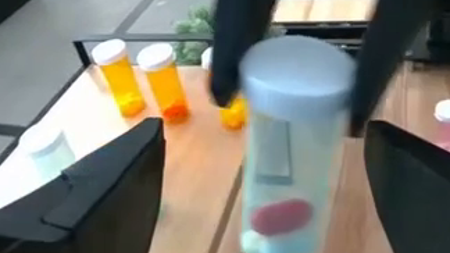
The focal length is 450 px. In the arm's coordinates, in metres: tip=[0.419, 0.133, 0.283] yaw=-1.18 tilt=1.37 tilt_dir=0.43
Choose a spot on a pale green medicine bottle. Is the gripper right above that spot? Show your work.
Pale green medicine bottle: at (275, 174)
Spot straight below the gripper: (283, 178)
Gap right in the picture ≈ -0.002 m
Gap up in the picture ≈ 0.004 m
Picture right, in the arm's axes = (cos(yaw), sin(yaw)) = (cos(-1.18), sin(-1.18)) = (0.381, -0.925)
Picture up, in the arm's axes = (-sin(yaw), cos(yaw)) = (0.925, 0.381)
Move = gap right * picture right + gap up * picture up = -0.002 * (0.381, -0.925) + 0.004 * (0.925, 0.381) = (0.003, 0.003) m
Target = tip + move = (0.419, 0.133) + (0.003, 0.003) = (0.422, 0.136) m
Length of the move = sqrt(0.003^2 + 0.003^2) = 0.004 m
Lined up (within 0.02 m)? 0.004 < 0.02, so yes
